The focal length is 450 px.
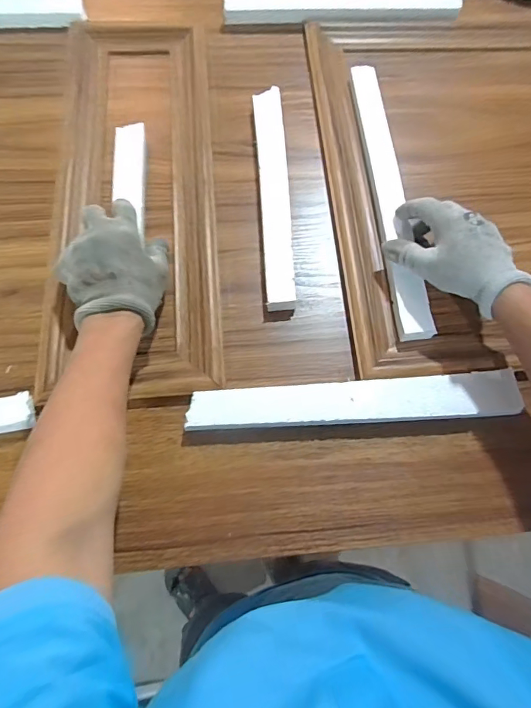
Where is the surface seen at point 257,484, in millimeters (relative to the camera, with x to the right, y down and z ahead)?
(-8, 122, 412)

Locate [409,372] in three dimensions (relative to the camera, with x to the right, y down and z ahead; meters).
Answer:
(0.145, 0.019, 0.441)

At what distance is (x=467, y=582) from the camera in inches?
49.28

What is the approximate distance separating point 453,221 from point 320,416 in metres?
0.23

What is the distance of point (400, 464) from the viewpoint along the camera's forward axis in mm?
419

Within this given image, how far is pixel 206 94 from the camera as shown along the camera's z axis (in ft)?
1.92

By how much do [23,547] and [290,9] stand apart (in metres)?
0.71

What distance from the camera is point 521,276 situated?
0.39 meters

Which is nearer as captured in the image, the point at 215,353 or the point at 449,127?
the point at 215,353

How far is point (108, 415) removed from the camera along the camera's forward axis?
0.35m

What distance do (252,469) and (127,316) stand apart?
0.18 m

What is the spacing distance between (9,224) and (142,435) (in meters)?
0.30

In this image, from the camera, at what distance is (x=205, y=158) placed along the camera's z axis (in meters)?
0.54

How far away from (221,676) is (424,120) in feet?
2.12

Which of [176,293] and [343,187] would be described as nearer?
[176,293]

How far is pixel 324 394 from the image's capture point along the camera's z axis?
429 mm

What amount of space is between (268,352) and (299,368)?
0.122 feet

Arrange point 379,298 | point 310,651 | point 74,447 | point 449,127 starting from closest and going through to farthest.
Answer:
point 310,651
point 74,447
point 379,298
point 449,127

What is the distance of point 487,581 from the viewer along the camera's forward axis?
125.4 cm

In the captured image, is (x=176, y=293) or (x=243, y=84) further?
(x=243, y=84)

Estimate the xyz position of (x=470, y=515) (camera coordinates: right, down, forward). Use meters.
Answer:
(0.195, 0.153, 0.408)

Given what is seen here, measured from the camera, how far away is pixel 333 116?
0.57 metres

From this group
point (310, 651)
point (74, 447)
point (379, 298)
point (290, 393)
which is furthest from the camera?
point (379, 298)
